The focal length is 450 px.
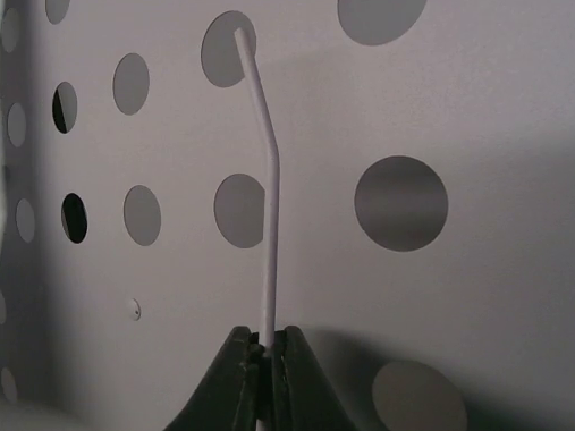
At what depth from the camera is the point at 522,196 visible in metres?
0.08

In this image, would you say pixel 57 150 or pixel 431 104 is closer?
pixel 431 104

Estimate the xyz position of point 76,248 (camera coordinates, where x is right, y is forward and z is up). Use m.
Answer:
(-0.081, 0.165, -0.013)

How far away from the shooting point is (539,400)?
3.40 inches

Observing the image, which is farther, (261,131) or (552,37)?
(261,131)

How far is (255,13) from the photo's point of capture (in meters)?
0.11

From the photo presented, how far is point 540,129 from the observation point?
0.267 feet

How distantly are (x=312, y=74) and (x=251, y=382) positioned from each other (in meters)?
0.07

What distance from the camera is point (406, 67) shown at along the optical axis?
0.09m

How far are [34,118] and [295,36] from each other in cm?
13.0

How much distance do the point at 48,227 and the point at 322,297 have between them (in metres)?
0.13

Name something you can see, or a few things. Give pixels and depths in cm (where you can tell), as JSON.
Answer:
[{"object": "thin white wire", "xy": [271, 218]}, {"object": "perforated panel", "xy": [465, 297], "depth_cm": 9.1}]

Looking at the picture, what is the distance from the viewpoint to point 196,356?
12.9 centimetres

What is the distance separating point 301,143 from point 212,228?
0.04 m

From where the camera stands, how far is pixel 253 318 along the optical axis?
0.385 feet

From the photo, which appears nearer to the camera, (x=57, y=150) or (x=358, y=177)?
(x=358, y=177)

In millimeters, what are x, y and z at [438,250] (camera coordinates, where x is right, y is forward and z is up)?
(31, 93, -7)

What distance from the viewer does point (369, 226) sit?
0.10 meters
